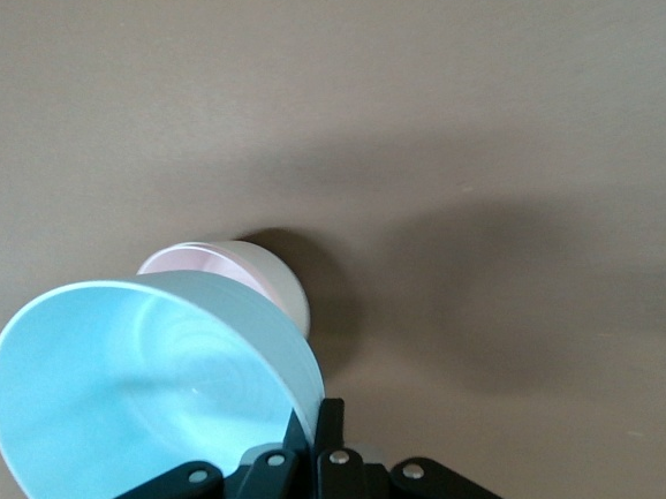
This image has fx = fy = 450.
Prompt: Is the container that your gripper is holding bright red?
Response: No, the container in your gripper is light blue.

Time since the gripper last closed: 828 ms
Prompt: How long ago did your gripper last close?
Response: 828 ms ago

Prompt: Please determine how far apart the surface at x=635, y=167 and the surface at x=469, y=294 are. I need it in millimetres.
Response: 108mm

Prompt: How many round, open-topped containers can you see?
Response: You can see two round, open-topped containers.

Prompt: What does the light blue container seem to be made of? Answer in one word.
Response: Plastic

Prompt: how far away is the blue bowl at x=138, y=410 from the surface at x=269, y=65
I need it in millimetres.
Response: 204mm

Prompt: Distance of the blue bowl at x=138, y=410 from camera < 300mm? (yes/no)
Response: Yes

